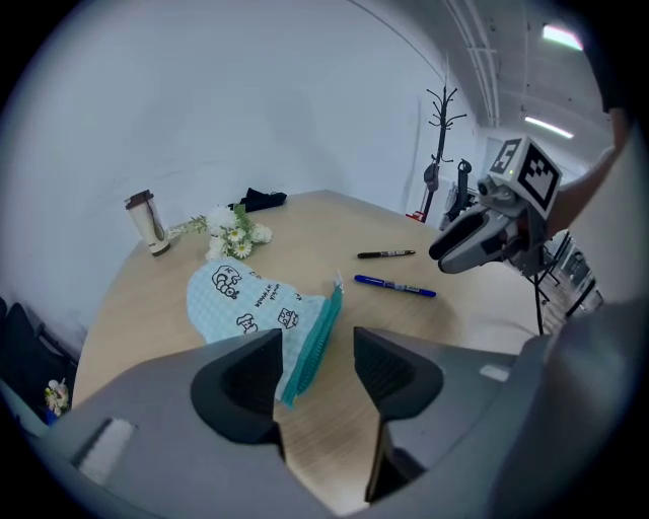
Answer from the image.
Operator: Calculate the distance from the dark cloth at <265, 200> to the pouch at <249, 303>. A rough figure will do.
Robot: 56 centimeters
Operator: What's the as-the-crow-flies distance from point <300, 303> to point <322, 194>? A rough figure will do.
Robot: 71 centimeters
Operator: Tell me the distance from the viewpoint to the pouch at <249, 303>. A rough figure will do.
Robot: 16 centimeters
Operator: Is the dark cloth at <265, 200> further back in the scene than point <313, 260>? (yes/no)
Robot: yes
